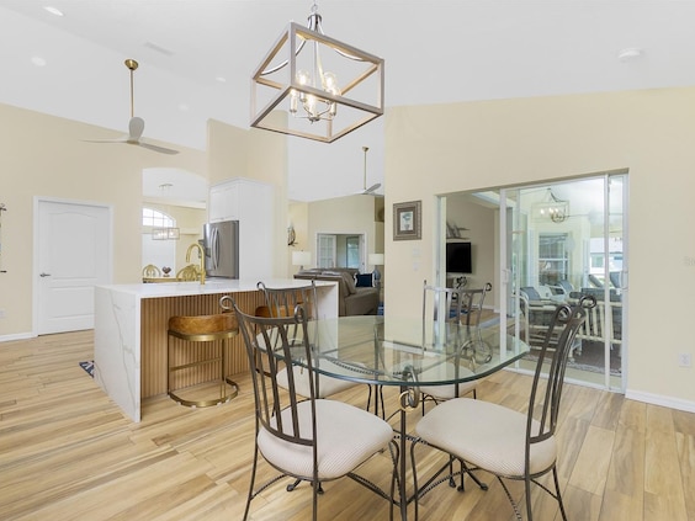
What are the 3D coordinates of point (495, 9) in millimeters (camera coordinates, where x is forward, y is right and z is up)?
(2221, 901, 1535)

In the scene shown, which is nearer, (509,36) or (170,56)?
(509,36)

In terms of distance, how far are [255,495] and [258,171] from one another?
14.7 feet

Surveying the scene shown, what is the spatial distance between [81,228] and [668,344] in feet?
22.7

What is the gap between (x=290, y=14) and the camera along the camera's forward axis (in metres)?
2.60

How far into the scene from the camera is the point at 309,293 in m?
3.64

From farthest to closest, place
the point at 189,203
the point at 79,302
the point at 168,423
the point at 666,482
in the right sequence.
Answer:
the point at 189,203, the point at 79,302, the point at 168,423, the point at 666,482

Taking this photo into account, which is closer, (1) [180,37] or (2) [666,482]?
(2) [666,482]

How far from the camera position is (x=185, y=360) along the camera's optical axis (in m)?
2.95

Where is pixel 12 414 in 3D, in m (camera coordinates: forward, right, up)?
(2.41, -2.35, -1.08)

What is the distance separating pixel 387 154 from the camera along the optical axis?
4.66 m

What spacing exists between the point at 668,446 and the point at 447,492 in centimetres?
155

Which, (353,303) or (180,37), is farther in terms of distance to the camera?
(353,303)

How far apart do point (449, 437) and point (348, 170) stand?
705 cm

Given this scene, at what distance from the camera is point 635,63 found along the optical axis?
252 cm

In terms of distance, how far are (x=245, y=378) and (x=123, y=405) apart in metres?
0.99

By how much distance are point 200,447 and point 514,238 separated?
341cm

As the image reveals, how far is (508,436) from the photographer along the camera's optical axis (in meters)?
1.39

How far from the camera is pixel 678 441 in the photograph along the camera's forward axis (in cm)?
232

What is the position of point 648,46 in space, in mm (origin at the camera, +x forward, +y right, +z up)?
(2325, 1888, 1348)

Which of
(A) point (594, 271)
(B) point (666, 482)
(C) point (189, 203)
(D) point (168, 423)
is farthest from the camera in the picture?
(C) point (189, 203)

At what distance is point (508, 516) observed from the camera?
1597 mm

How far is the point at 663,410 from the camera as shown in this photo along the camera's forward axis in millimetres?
2795
